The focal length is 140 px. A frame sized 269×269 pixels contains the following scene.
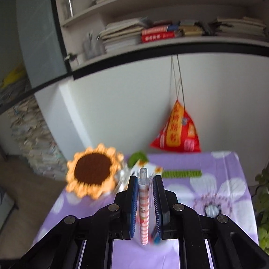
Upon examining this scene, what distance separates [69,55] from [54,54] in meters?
0.082

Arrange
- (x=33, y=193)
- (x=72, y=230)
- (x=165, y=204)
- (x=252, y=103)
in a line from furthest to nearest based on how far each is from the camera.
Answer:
(x=33, y=193) → (x=252, y=103) → (x=165, y=204) → (x=72, y=230)

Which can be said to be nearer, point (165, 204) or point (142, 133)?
point (165, 204)

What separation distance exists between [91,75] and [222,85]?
0.569 metres

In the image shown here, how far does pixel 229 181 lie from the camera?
0.316 m

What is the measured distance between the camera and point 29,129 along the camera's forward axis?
1019mm

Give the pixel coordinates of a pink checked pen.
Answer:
[144,212]

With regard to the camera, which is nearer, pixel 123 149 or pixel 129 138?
pixel 129 138

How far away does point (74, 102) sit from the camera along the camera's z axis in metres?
0.704

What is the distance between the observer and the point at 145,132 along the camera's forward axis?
2.290 feet

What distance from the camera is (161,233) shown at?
6.5 cm

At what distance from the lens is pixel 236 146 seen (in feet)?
1.963

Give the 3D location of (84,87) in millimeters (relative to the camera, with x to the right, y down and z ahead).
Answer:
(-247, -230, 651)

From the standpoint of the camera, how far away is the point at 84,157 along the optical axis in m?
0.448

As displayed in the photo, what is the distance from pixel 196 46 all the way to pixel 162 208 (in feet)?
1.893

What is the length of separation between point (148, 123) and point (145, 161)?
25.8cm

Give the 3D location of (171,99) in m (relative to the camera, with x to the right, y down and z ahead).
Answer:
(0.154, -0.146, 0.578)

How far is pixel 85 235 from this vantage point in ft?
0.200
